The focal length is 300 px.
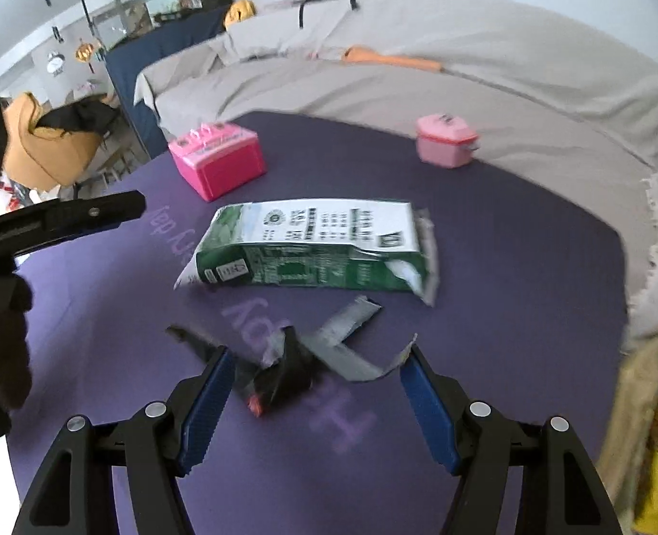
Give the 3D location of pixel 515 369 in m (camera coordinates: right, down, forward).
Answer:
(0.102, 0.054, 0.131)

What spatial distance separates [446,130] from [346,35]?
988mm

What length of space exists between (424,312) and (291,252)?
0.084 m

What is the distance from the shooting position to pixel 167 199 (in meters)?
0.288

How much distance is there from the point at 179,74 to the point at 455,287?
196.7cm

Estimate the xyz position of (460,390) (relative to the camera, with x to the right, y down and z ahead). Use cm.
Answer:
(4.3, 3.9, 8.3)

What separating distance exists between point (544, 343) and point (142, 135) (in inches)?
88.96

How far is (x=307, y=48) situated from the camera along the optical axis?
1.062 metres

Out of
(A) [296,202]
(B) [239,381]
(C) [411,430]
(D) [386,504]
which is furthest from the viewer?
(A) [296,202]

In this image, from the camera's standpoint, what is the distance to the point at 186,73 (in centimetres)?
138.9

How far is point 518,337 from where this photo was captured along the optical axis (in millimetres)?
142

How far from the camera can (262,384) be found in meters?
0.134

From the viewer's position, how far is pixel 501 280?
0.563ft

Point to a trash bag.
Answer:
[652, 442]

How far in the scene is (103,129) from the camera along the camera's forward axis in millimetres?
1435

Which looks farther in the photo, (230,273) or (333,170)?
(333,170)

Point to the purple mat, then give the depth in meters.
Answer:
(508, 251), 0.189 meters

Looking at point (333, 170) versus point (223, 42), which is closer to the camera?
point (333, 170)

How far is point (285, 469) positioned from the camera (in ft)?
0.364
